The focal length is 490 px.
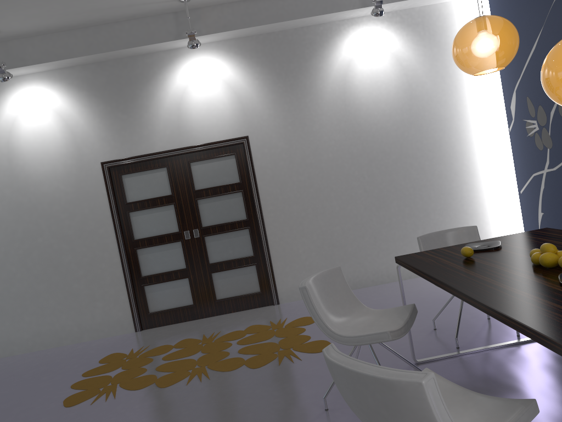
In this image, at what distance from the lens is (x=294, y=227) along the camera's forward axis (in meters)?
5.86

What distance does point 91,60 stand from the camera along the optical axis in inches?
218

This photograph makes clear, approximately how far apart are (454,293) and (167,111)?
4275 mm

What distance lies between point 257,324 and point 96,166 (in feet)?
8.65

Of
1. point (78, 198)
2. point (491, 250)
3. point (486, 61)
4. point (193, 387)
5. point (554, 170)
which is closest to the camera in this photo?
point (486, 61)

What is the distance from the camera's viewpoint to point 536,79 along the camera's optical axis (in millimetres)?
4905

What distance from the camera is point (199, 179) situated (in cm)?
582

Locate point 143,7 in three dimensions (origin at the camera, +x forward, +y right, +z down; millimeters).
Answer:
(5089, -1437, -2126)

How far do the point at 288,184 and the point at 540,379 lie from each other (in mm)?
3514

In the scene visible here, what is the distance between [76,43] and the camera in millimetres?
5348

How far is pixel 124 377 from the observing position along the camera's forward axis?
430 centimetres

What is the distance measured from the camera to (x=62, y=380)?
455cm

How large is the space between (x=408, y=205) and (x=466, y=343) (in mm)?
2479

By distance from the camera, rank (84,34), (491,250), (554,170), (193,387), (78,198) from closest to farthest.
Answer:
(491,250)
(193,387)
(554,170)
(84,34)
(78,198)

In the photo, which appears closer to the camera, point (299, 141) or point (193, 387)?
point (193, 387)

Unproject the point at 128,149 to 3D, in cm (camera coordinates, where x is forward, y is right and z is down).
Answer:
(573, -179, -73)

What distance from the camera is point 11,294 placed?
227 inches

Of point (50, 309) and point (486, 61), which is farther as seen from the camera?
point (50, 309)

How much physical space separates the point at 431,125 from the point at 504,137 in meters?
0.91

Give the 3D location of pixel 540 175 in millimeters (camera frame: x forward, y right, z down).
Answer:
(5147, 2742, -374)

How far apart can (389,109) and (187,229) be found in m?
2.82

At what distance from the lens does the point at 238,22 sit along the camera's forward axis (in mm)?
5415

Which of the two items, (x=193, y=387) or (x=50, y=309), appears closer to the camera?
(x=193, y=387)
